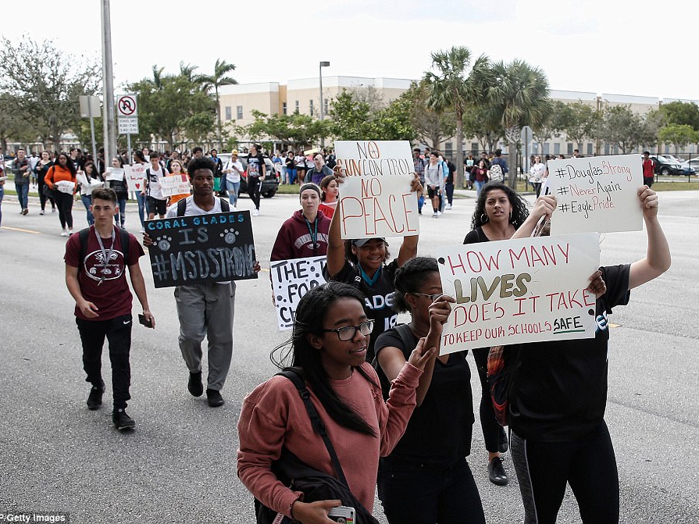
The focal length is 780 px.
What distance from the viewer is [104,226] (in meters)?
5.84

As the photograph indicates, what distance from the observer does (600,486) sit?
3221 mm

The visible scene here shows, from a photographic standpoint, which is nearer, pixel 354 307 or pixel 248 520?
pixel 354 307

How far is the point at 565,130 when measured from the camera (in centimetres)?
7155

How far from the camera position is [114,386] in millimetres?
5781

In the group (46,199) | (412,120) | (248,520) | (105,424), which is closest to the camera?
(248,520)

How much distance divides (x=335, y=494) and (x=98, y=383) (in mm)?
4240

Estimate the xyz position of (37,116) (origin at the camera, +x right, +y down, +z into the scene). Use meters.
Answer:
(-18.51, -8.63, 46.14)

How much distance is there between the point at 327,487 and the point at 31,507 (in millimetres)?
2854

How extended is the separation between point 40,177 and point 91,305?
2035 centimetres

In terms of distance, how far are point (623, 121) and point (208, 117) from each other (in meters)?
33.8

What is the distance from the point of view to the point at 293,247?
649 cm

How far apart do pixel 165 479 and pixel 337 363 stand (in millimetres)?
2701

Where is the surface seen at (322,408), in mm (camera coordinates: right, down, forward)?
(-89, 491, 2599)

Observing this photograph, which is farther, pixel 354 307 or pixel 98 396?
pixel 98 396

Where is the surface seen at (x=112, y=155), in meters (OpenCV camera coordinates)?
(-6.91, -3.12, 22.67)

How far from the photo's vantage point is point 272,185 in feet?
92.8

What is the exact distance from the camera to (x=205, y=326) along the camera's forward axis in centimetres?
633

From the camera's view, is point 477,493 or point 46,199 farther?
point 46,199

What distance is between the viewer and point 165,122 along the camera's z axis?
6337 cm

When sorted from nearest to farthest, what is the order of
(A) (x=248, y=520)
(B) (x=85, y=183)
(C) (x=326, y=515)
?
(C) (x=326, y=515) < (A) (x=248, y=520) < (B) (x=85, y=183)

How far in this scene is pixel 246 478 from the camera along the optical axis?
8.41ft

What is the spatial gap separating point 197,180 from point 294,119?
5166cm
